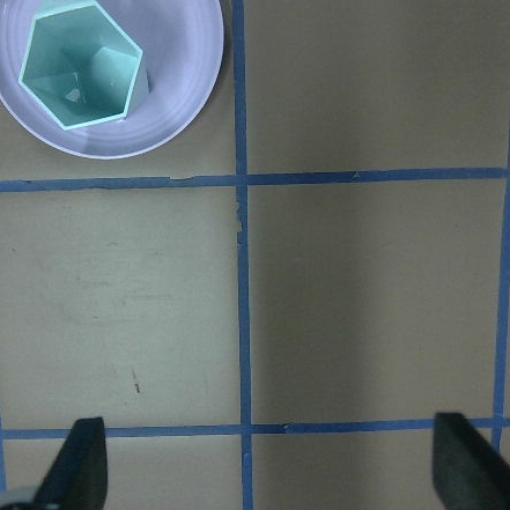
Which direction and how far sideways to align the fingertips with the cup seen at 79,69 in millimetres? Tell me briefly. About 139 millimetres to the left, I think.
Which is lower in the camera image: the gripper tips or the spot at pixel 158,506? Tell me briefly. The spot at pixel 158,506 is lower in the camera image.
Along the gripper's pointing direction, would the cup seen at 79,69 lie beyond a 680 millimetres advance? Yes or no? No
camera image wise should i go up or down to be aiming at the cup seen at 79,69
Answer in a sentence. Move up in the image.
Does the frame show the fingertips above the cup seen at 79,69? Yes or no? No.
